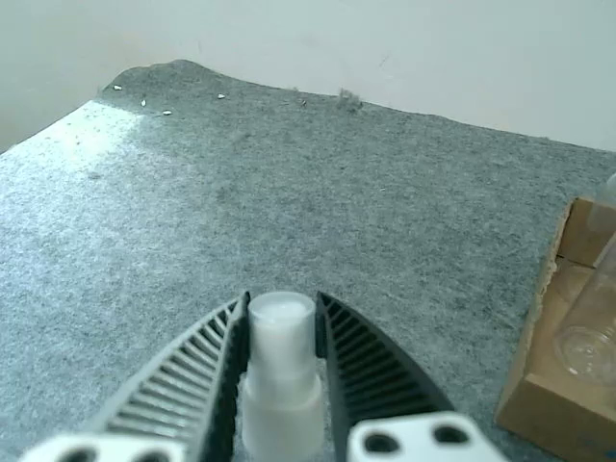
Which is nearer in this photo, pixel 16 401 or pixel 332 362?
pixel 332 362

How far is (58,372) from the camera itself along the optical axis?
0.280 m

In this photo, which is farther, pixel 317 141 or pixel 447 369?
pixel 317 141

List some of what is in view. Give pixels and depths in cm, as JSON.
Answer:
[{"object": "plain pale wall", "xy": [385, 39], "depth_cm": 51.2}]

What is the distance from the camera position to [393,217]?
1.296 feet

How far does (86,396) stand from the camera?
270 mm

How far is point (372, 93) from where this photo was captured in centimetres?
55.7

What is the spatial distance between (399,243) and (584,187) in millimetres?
203

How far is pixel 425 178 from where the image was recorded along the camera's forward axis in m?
0.431

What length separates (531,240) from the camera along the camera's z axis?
375 millimetres

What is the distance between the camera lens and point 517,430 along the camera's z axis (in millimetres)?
247

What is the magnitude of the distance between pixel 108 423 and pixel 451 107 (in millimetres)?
533

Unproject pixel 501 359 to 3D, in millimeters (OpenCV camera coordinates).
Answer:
(136, 87, 303)

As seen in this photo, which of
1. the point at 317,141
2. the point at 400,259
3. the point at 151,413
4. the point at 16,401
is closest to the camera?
the point at 151,413

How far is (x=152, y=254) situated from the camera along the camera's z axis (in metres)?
0.354

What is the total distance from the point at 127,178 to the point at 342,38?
0.992 ft

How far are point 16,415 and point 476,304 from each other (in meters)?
0.319

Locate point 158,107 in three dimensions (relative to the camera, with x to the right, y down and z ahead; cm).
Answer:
(-17.7, -15.1, 52.3)
